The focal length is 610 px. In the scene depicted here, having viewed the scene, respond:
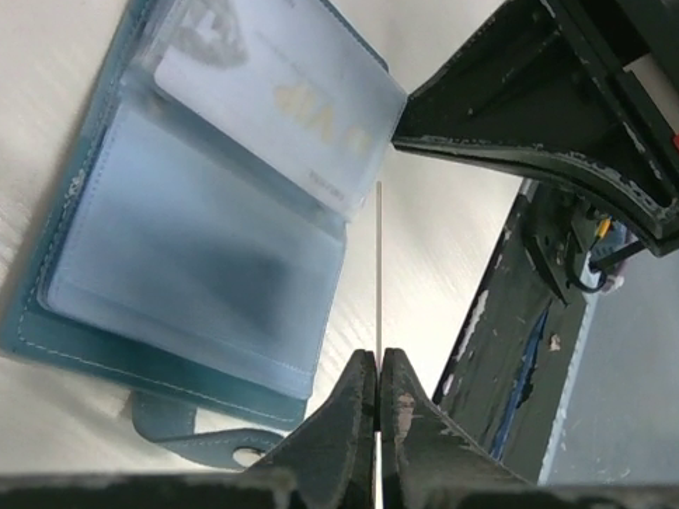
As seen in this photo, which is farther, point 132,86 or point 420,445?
point 132,86

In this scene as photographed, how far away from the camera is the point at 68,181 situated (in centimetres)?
16.0

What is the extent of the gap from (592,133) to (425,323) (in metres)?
0.12

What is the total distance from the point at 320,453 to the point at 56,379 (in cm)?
10.5

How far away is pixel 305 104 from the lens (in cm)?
21.0

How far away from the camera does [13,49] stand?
0.16 meters

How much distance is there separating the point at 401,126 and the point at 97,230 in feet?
0.42

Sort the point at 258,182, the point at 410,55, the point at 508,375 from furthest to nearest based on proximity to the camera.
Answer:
the point at 508,375, the point at 410,55, the point at 258,182

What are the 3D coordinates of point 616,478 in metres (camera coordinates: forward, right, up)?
(0.448, 0.216, -0.175)

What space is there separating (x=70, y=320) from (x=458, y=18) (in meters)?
0.25

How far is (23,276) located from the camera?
0.15m

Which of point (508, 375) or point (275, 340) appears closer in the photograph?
point (275, 340)

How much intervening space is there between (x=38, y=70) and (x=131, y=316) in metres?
0.07

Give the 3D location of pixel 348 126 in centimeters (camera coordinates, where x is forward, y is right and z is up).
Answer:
(22.4, 0.4, 4.6)

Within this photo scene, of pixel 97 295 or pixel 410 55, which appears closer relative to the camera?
pixel 97 295

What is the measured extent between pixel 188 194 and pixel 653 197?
0.464 ft

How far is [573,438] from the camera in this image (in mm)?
388

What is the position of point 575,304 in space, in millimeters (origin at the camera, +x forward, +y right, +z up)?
(401, 162, -34)

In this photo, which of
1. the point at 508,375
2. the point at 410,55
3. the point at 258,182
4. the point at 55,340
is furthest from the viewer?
the point at 508,375

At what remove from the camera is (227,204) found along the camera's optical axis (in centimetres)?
19.2

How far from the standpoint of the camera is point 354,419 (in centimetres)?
9.4

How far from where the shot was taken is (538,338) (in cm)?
35.6

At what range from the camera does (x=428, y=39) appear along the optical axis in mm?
299
